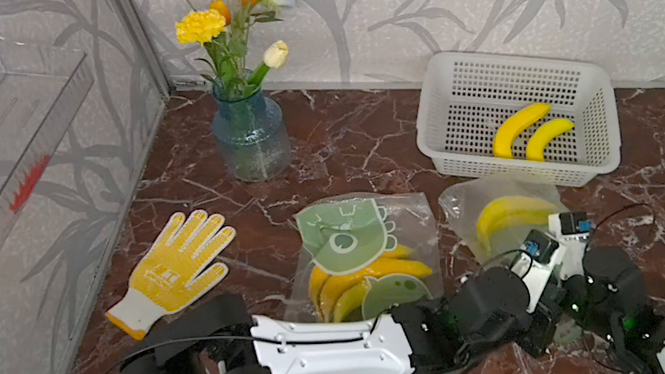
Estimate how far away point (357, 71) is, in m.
1.249
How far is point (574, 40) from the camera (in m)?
1.199
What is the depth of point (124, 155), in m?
1.128
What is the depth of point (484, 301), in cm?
58.8
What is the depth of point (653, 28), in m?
1.173
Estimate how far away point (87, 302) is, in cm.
98.5
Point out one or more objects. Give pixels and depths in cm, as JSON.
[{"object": "blue glass vase", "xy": [250, 135], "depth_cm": 100.3}, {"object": "artificial flower bouquet", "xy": [222, 29], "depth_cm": 87.9}, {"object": "yellow work glove", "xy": [181, 267], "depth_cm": 95.8}]
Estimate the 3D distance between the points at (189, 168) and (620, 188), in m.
0.811
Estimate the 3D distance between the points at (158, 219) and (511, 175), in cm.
63.1
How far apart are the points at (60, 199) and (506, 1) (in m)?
0.848
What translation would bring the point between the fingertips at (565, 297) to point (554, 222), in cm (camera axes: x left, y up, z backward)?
0.5, 9.6, -3.5
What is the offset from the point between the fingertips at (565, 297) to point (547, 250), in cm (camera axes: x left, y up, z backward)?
4.7, 8.3, 10.3
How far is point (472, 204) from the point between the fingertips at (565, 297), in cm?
23.7
